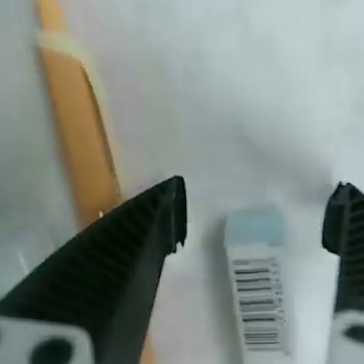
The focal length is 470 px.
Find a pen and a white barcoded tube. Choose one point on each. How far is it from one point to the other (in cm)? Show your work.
Pen: pixel (79, 127), depth ≈ 13.0 cm
White barcoded tube: pixel (254, 282), depth ≈ 14.0 cm
Offset in the image plane ≈ 6.7 cm
Depth offset = 14.0 − 13.0 = 1.0 cm
Total distance = √(offset in the image plane² + depth offset²) = √(6.7² + 1.0²) = 6.8 cm
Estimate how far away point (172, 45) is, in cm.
12.1
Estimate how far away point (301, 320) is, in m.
0.145
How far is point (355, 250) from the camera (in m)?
0.103
